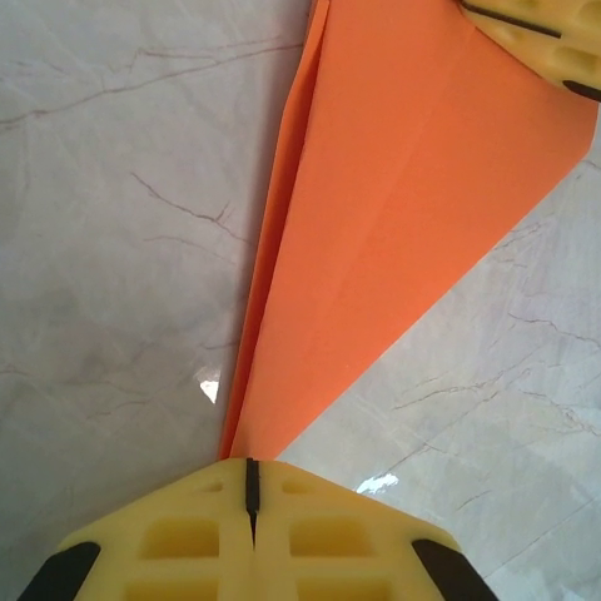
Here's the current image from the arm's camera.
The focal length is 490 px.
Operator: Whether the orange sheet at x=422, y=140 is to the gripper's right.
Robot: Yes
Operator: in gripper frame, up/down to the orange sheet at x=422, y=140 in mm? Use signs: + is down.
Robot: -57
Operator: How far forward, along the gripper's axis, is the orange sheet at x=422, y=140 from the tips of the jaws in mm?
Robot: 43
